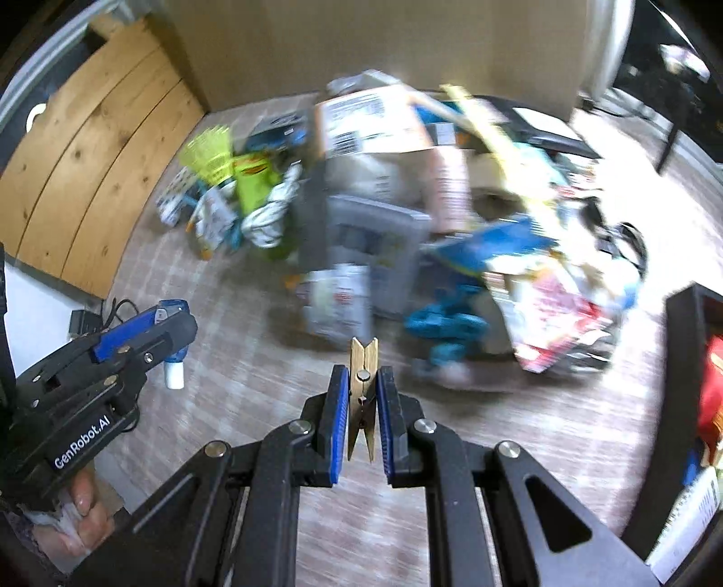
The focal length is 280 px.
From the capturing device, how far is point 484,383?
0.15 m

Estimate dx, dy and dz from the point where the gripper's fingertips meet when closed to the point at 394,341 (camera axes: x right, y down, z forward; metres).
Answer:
(0.019, -0.011, 0.044)

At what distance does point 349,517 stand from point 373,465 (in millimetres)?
45

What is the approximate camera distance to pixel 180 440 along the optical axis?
178 mm

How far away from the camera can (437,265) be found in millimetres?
166

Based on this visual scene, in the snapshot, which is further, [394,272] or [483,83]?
[483,83]

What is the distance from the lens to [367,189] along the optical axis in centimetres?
15.5

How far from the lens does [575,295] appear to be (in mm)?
118

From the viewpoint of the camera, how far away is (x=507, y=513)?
4.5 cm

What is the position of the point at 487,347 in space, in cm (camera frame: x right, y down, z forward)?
(7.1, 2.7, 14.5)

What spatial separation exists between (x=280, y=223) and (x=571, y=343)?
0.20 m

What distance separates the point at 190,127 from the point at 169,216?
0.751 ft

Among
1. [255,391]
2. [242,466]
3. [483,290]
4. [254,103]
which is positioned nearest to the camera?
[242,466]

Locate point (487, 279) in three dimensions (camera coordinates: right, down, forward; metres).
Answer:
(0.065, -0.011, 0.135)

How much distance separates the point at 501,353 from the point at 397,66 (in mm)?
325

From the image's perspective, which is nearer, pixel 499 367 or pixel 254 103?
pixel 499 367

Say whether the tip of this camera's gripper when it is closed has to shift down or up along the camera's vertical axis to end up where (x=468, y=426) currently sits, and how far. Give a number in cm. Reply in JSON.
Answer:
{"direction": "down", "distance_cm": 4.0}

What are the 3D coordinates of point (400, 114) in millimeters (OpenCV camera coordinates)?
(29, -144, 178)

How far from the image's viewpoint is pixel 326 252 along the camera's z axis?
0.17 metres

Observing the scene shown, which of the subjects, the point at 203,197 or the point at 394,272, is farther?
the point at 203,197

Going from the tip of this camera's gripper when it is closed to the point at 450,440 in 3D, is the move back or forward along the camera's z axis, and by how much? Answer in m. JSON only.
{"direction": "back", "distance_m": 0.059}

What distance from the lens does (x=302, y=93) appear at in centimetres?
29.4

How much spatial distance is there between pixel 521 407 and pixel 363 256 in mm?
135

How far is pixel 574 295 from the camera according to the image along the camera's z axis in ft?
0.39

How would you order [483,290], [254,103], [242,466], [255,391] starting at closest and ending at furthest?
[242,466]
[483,290]
[255,391]
[254,103]

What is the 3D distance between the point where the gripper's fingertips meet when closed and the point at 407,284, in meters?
0.06

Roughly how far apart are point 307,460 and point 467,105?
0.802ft
